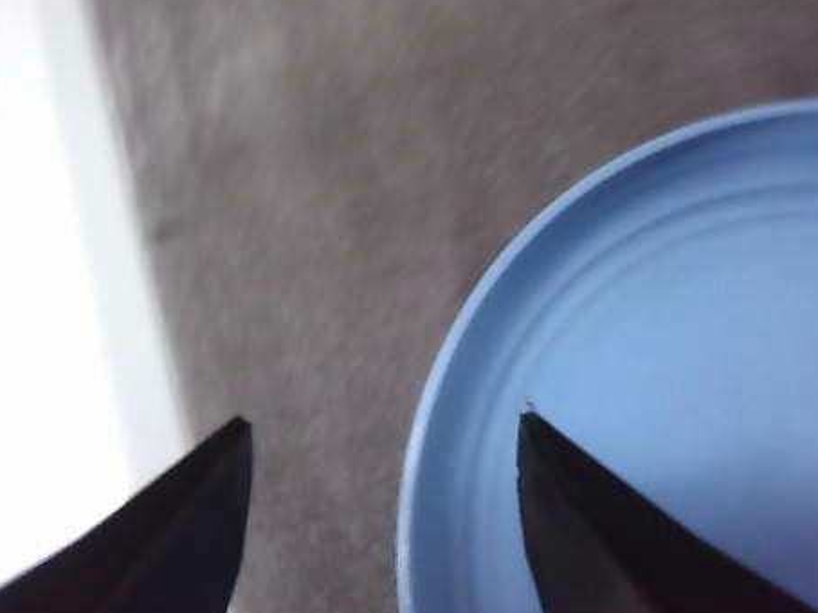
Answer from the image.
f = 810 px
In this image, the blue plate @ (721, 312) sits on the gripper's right.
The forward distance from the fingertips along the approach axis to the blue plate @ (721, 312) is 0.07m.
